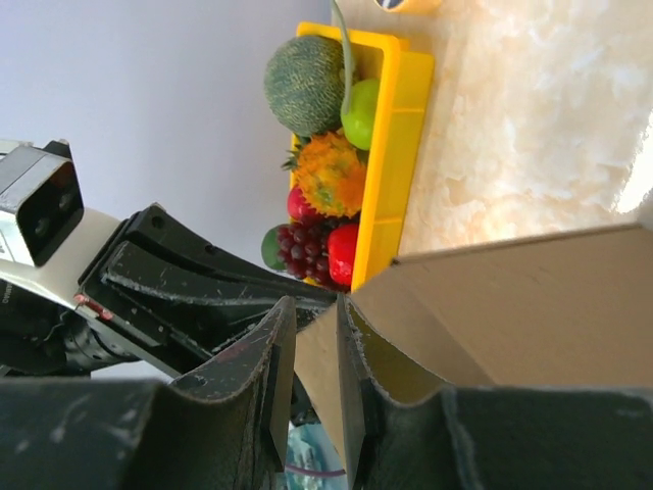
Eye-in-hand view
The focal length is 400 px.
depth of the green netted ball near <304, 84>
0.452 metres
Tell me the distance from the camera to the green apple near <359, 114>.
0.413 metres
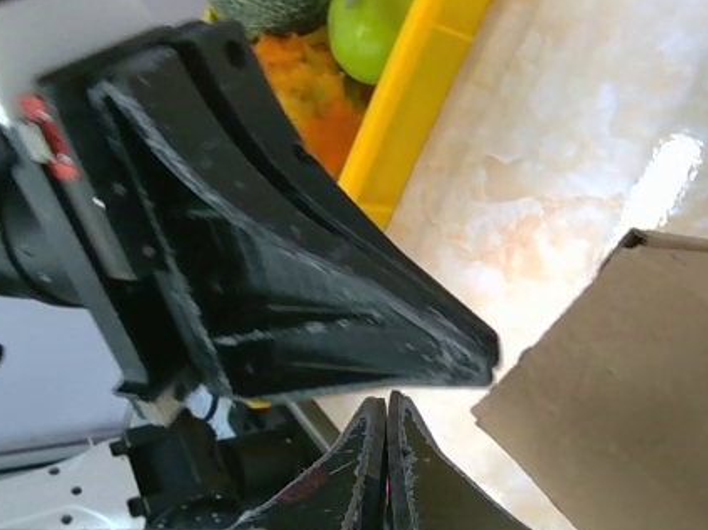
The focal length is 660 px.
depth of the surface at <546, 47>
0.384 metres
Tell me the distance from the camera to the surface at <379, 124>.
0.406 metres
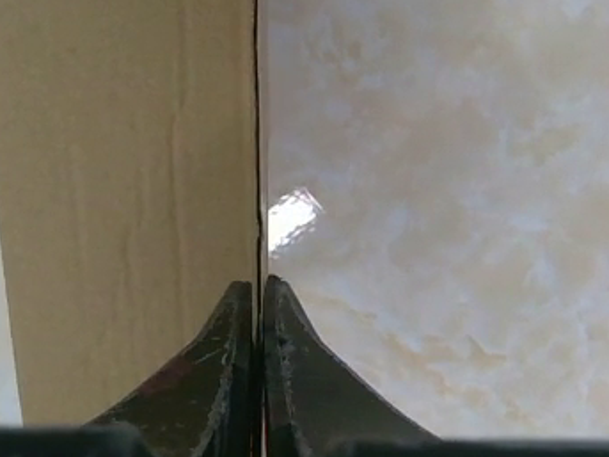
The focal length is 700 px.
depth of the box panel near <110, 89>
0.149 metres
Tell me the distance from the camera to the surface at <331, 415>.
0.081 metres
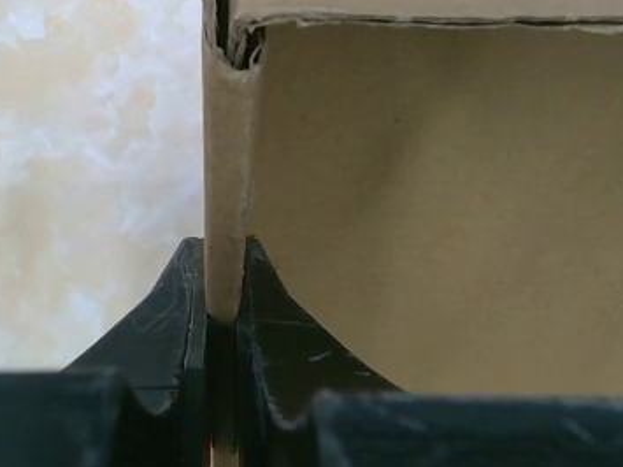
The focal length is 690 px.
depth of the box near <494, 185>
0.179 metres
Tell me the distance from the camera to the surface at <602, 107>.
0.168 metres
